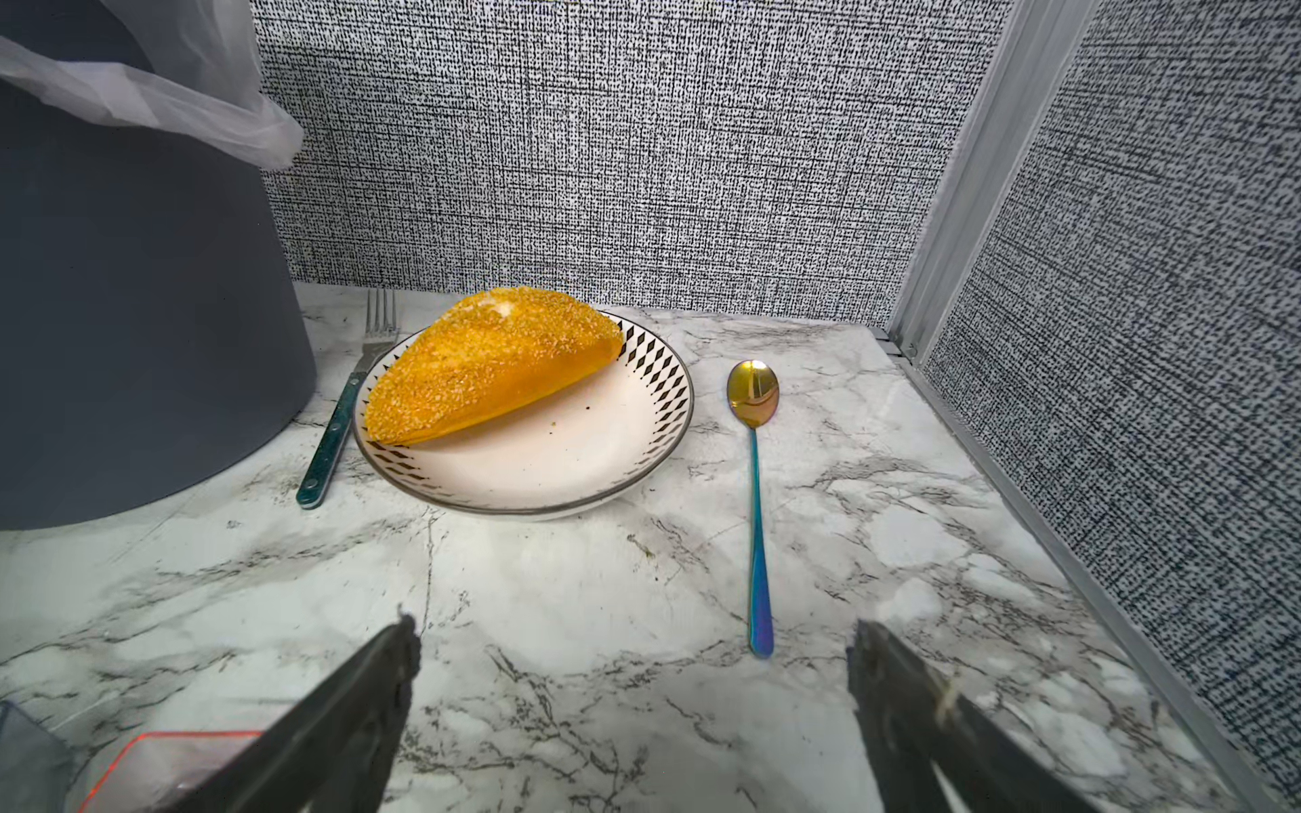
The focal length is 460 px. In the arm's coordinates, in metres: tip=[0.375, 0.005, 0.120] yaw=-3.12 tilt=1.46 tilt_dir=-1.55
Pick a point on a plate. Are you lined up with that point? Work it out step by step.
Plate: at (564, 459)
Spot straight below the gripper: below the image
Error right in the image ≈ -0.041 m
Error up in the image ≈ 0.167 m
Image right, in the arm's axes = (cos(yaw), sin(yaw)) = (cos(-3.12), sin(-3.12)) = (-1.000, -0.022)
Image up, in the arm's axes = (-sin(yaw), cos(yaw)) = (0.022, -1.000)
Move = error right × image right + error up × image up = -0.041 × (-1.000, -0.022) + 0.167 × (0.022, -1.000) = (0.045, -0.166) m
Goal = tip + move = (0.375, 0.005) + (0.045, -0.166) = (0.420, -0.161) m
Length of the move = √(0.045² + (-0.166)²) = 0.172 m
Lined up (within 0.02 m)? 0.172 ≥ 0.02, so no
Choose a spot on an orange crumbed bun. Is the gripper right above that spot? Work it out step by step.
Orange crumbed bun: at (485, 365)
Spot straight below the gripper: below the image
Error right in the image ≈ -0.082 m
Error up in the image ≈ 0.162 m
Image right, in the arm's axes = (cos(yaw), sin(yaw)) = (cos(-3.12), sin(-3.12)) = (-1.000, -0.022)
Image up, in the arm's axes = (-sin(yaw), cos(yaw)) = (0.022, -1.000)
Move = error right × image right + error up × image up = -0.082 × (-1.000, -0.022) + 0.162 × (0.022, -1.000) = (0.086, -0.160) m
Goal = tip + move = (0.375, 0.005) + (0.086, -0.160) = (0.461, -0.155) m
Length of the move = √(0.086² + (-0.160)²) = 0.182 m
Lined up (within 0.02 m)? 0.182 ≥ 0.02, so no
